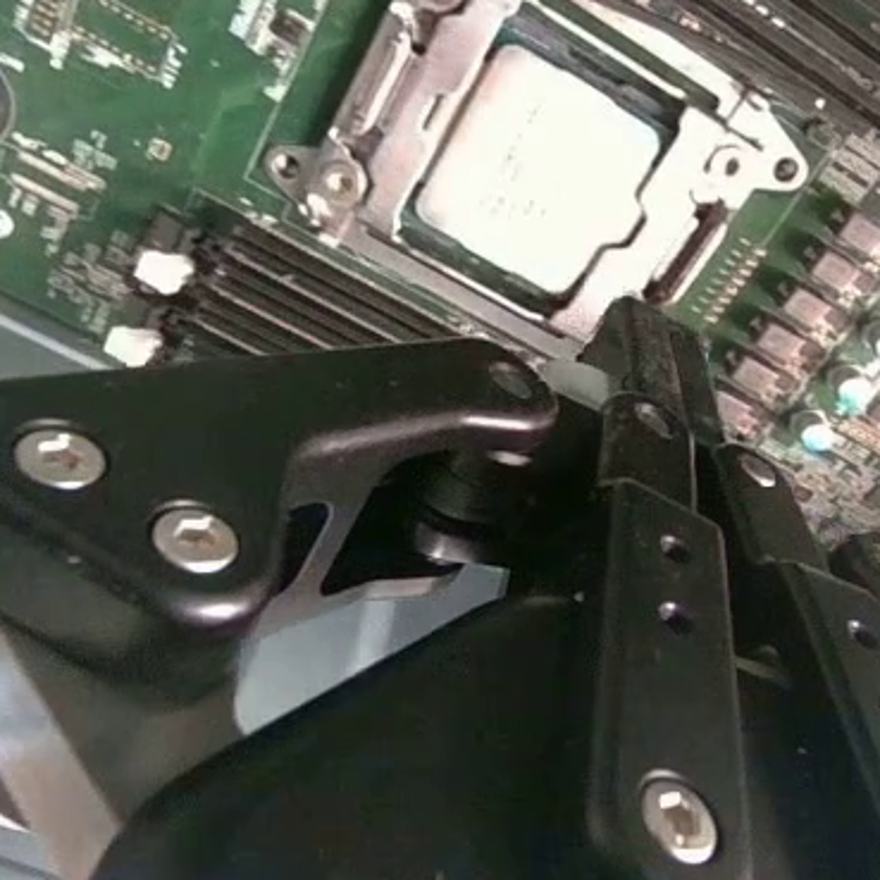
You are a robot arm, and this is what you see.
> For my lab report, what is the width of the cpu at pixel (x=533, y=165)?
It's about 4.3 cm across.
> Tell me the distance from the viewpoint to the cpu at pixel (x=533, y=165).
The depth is 20.2 cm.
